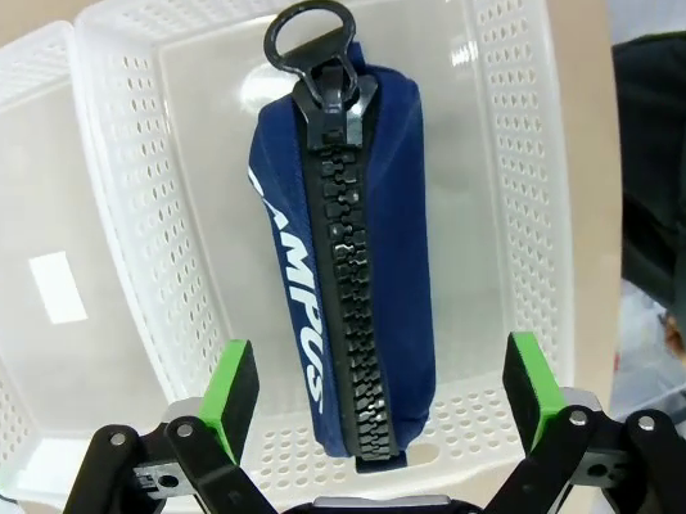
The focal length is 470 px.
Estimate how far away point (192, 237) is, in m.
0.266
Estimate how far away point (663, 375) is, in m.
1.354
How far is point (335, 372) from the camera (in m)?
0.194
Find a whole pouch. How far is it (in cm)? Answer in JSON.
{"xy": [335, 161], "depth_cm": 17.5}
